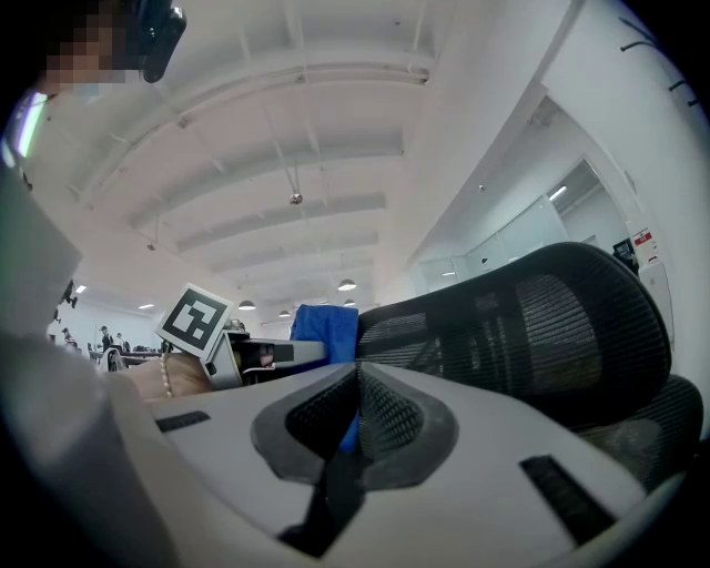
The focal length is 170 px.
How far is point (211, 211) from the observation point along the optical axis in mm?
2602

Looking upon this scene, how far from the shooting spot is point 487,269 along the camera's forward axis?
324.1cm

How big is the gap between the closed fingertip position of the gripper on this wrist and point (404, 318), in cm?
13.1

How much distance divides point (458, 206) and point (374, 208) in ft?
7.154

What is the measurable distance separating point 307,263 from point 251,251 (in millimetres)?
1697

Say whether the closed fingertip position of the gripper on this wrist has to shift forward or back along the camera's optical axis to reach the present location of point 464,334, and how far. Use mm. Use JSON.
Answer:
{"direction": "forward", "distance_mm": 51}

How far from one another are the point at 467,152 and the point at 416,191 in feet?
3.706

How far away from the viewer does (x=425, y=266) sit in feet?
12.775

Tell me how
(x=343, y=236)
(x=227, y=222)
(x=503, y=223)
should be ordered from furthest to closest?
(x=343, y=236), (x=227, y=222), (x=503, y=223)

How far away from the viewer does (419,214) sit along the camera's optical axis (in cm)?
230.5

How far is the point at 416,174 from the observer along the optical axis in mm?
2089

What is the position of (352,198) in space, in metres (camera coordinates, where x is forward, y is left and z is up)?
(3.309, 0.190, 1.765)

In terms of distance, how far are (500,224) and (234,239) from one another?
585.9 cm

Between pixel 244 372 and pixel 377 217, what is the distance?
13.986ft

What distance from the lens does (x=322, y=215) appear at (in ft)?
11.385

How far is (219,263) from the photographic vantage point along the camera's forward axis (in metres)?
4.035

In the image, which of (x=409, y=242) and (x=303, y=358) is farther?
(x=409, y=242)

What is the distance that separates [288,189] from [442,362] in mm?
3484

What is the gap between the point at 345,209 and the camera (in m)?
3.471

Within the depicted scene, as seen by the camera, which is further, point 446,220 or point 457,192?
point 446,220

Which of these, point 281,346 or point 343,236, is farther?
point 343,236

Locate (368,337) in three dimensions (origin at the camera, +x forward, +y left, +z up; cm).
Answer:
(23.1, -1.1, -7.9)

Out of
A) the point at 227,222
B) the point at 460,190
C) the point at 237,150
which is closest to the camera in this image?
the point at 460,190

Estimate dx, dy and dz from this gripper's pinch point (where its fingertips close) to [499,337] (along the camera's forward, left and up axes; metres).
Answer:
(0.018, -0.134, 0.002)

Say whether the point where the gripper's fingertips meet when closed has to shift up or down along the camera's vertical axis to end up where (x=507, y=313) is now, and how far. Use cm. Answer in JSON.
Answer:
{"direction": "up", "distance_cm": 2.4}

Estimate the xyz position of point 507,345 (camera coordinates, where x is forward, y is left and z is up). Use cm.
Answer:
(11.5, -12.8, -5.6)

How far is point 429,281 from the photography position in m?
3.794
